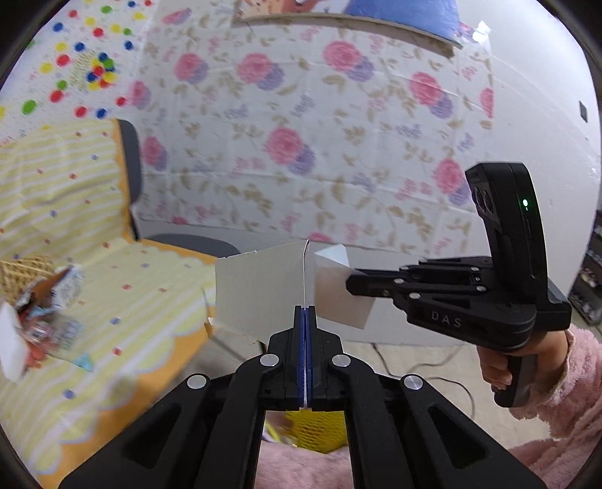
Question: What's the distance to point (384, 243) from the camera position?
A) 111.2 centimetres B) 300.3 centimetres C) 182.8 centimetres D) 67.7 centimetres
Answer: D

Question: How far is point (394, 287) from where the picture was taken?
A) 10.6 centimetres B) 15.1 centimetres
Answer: B

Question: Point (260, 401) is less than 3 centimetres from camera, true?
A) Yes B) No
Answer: B

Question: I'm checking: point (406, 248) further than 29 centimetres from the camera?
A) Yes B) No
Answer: A

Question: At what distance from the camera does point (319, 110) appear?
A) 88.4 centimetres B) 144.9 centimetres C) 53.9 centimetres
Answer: C

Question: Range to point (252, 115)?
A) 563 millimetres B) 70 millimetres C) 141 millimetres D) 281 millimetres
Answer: A

